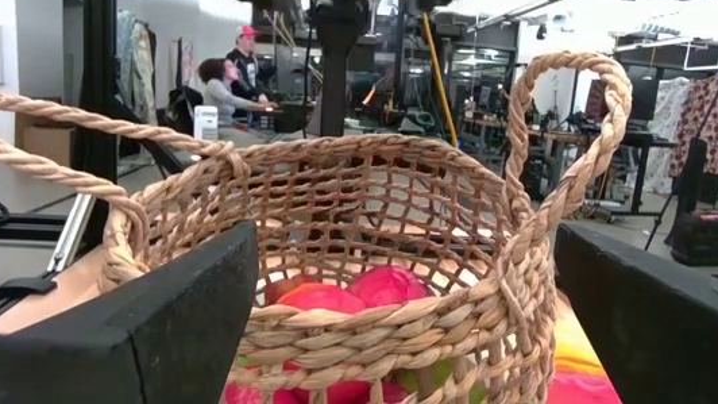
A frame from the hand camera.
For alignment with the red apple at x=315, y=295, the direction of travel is left.
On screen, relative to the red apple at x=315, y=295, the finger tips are higher.
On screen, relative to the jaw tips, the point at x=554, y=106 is higher.
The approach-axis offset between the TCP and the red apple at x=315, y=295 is 142 millimetres.
